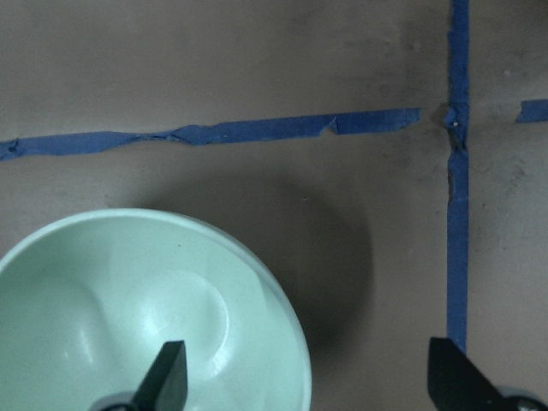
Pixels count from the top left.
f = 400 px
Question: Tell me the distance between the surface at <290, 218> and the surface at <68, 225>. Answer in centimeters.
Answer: 9.7 cm.

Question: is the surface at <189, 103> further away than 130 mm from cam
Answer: Yes.

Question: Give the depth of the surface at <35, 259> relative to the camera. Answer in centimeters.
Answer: 16.0 cm.

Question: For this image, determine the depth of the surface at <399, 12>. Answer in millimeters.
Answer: 178 mm.

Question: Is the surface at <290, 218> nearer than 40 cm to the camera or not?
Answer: Yes.

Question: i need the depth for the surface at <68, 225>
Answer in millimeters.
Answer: 155 mm.

